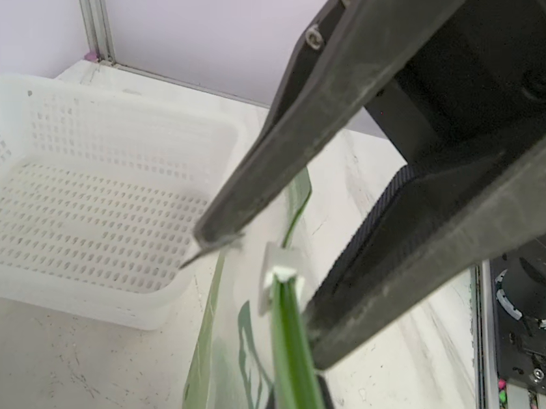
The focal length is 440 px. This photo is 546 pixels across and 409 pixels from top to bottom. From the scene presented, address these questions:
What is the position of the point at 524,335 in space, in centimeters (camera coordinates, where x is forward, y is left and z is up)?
(48.2, -27.9, -13.4)

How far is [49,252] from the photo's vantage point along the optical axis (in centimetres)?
53.0

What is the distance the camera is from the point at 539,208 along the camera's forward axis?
0.09 m

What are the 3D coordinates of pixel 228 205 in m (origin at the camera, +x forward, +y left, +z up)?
(0.088, 0.008, 0.000)

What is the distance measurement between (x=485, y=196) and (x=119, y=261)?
0.49 m

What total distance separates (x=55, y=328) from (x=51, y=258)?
0.277 feet

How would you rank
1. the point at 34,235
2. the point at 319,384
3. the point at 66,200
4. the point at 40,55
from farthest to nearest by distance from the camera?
the point at 40,55 → the point at 66,200 → the point at 34,235 → the point at 319,384

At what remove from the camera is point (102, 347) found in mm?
465

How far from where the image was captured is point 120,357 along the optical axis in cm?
46.0

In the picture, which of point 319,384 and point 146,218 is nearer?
point 319,384

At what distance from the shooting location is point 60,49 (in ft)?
2.59

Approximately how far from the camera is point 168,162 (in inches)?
23.71

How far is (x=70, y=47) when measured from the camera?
808mm

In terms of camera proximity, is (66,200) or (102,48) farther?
(102,48)

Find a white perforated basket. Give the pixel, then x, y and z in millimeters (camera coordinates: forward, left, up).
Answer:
(13,146), at (611, 344, 77)

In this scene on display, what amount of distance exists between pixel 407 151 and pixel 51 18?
0.79 metres

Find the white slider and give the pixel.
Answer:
(282, 271)

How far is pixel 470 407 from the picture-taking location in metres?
0.44

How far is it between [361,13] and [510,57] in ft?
0.13
